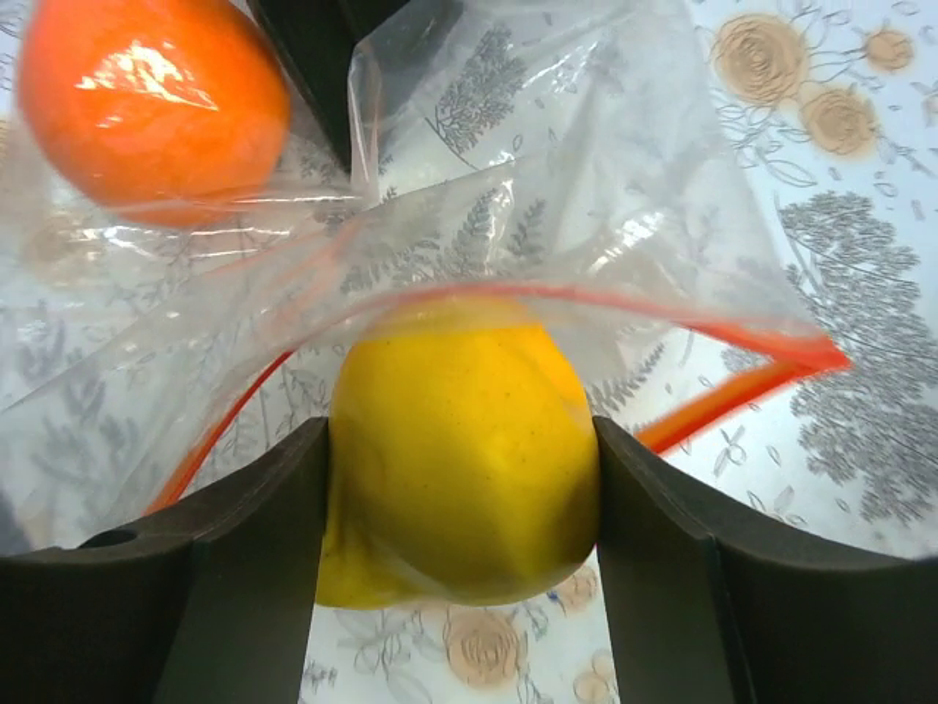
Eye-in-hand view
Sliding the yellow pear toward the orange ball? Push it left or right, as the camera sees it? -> Left.
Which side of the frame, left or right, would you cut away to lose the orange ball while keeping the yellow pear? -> Left.
